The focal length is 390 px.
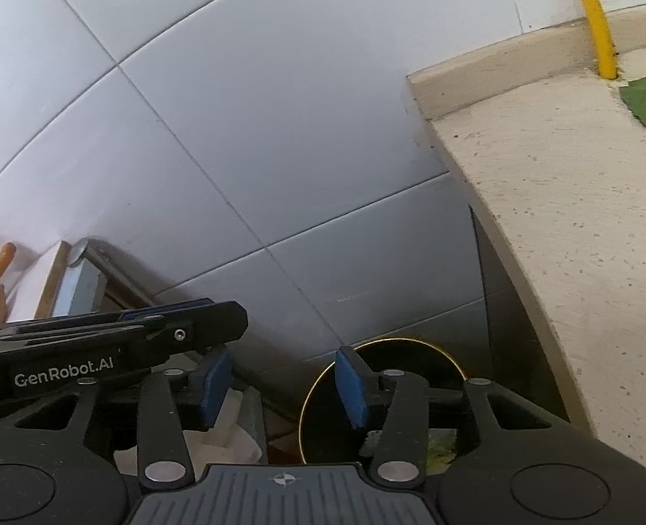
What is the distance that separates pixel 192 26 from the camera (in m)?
0.252

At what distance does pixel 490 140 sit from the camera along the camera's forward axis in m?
0.274

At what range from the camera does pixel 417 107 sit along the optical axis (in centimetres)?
32.7

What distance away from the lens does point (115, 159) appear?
0.325 meters

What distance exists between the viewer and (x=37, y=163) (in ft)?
1.011

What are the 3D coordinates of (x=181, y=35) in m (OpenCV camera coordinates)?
(-0.105, -0.177, 0.255)

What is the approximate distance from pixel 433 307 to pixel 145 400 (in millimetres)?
510

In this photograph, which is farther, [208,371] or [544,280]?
[544,280]

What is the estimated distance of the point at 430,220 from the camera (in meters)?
0.426

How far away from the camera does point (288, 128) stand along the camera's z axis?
332 mm

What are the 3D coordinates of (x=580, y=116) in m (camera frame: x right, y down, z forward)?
(0.205, -0.113, 0.247)

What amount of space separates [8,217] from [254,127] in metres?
0.305

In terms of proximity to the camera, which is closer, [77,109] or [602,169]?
[602,169]

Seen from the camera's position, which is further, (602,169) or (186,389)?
(602,169)

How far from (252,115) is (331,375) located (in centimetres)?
35.9

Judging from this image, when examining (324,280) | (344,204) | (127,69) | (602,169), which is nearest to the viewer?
(602,169)

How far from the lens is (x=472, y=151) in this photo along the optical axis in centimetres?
27.4

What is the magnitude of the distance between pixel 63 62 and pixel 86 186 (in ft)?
0.437

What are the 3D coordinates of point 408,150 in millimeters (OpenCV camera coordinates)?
(83, -106, 361)

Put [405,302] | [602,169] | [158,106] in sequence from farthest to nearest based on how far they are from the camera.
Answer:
[405,302] → [158,106] → [602,169]

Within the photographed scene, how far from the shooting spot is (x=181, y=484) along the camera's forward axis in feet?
0.168

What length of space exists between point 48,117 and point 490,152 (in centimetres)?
37.5

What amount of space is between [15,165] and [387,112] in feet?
1.213
